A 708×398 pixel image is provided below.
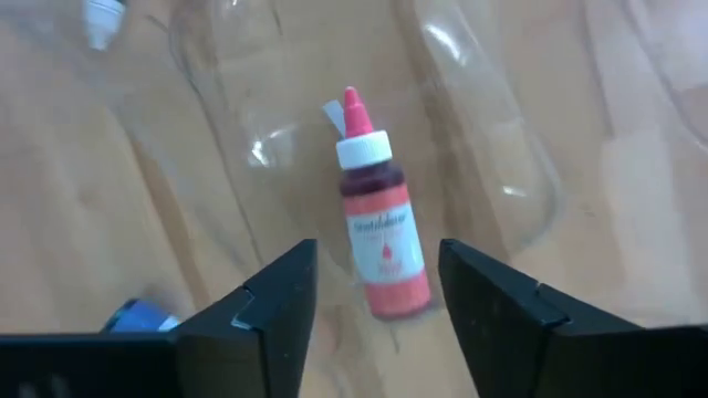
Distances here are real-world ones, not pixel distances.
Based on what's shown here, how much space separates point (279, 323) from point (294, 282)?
11mm

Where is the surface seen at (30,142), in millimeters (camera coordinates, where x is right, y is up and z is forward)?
(-179, 31, 198)

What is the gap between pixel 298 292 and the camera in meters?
0.081

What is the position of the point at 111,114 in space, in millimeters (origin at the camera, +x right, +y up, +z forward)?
(-135, 47, 200)

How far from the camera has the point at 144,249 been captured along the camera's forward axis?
0.689 feet

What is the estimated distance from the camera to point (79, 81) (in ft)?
0.645

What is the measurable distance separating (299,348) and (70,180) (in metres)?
0.195

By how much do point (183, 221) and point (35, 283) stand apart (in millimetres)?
92

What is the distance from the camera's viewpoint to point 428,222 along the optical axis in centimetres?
22.1

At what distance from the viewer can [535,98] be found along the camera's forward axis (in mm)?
217

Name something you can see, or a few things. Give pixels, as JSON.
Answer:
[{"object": "red food coloring bottle", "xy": [381, 239]}]

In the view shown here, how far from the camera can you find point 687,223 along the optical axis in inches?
9.20

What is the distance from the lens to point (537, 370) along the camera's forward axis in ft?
0.202

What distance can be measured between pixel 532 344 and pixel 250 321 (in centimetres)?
4.9

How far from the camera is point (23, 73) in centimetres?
19.4
